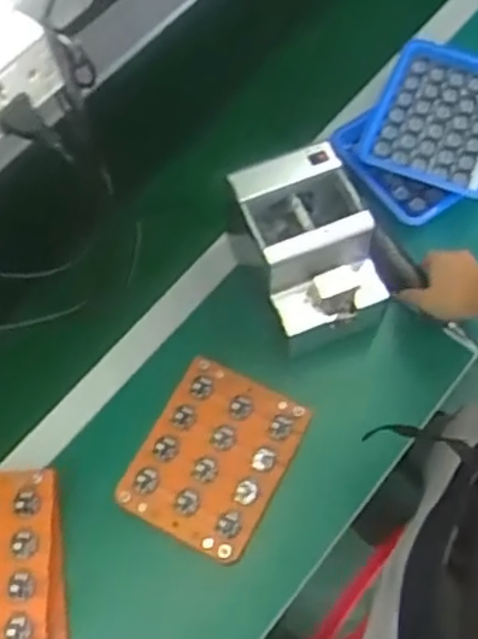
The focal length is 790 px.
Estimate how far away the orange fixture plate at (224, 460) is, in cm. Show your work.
Edge pixels: (253, 379), (171, 537)
Physical size ≈ 19.5 cm
Size in the image = √((253 − 171)² + (537 − 379)²) = 178 px
Depth = focal length × physical size ÷ size in the image = 790 × 19.5 ÷ 178 = 86.5 cm
